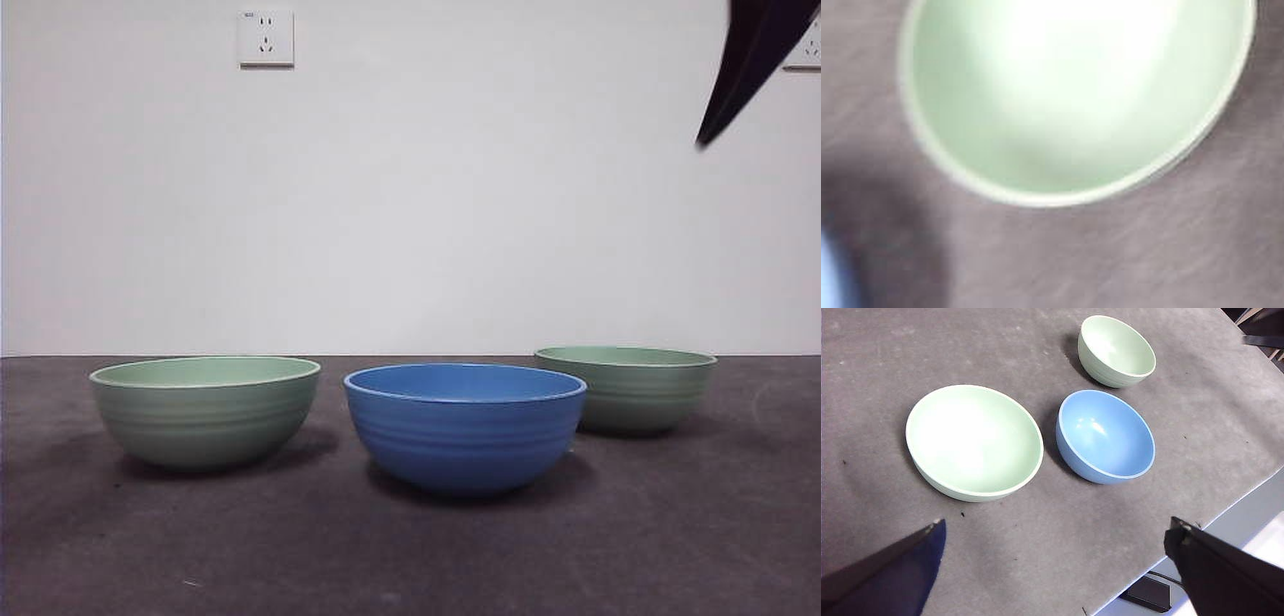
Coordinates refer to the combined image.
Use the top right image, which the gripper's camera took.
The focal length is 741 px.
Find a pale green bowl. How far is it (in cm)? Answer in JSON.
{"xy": [1079, 32], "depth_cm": 33.3}
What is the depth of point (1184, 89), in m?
0.296
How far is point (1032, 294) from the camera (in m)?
0.314
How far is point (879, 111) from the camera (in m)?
0.367
